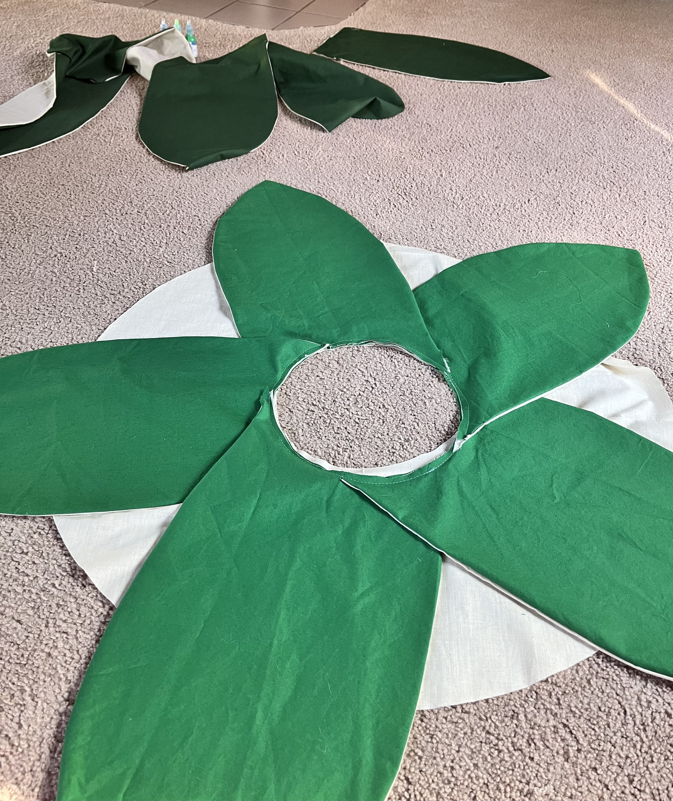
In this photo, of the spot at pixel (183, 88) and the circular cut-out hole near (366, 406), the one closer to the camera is the circular cut-out hole near (366, 406).
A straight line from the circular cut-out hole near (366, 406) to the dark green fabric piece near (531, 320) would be 1 ft long.
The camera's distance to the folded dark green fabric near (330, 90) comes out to 8 ft.
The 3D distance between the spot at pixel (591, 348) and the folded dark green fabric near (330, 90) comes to 3 ft.
